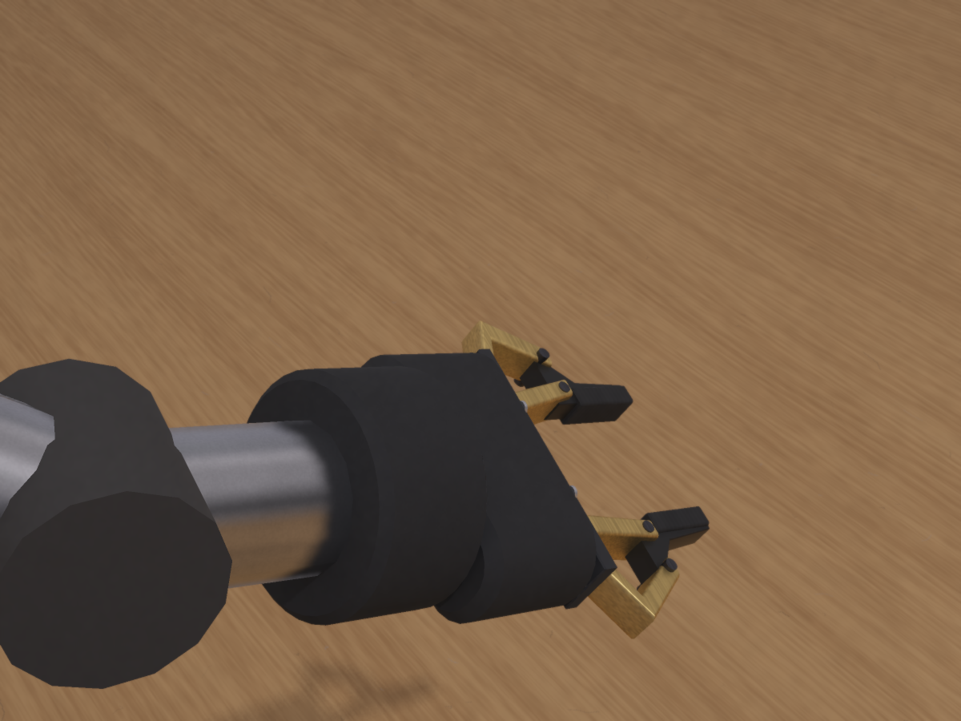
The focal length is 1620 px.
- 2800 millimeters — is the surface at (464,114) closer than that to the camera?
- yes
- how far is the surface at (195,650) from the surface at (122,50) in real life
Roughly is fine.
- Best guess: 994 millimeters.
- depth from camera for the surface at (195,650)
Roughly is fine.
- Approximately 968 millimeters.
- how far the surface at (464,114) from the surface at (1,719)
Roughly is fine.
- 891 millimeters
- How far from the camera would you say the surface at (62,581) is? Roughly is fine.
- About 382 millimeters from the camera.
- Taking the surface at (31,651) as the closer one, how much farther is the surface at (401,15)? Roughly is fine.
- Roughly 1493 millimeters farther from the camera.
- Depth estimate for the surface at (122,50), please. Roughly is fine.
- 1788 millimeters from the camera.
- For this image, determine the depth of the surface at (1,719). Roughly is fine.
- It's roughly 918 millimeters from the lens.
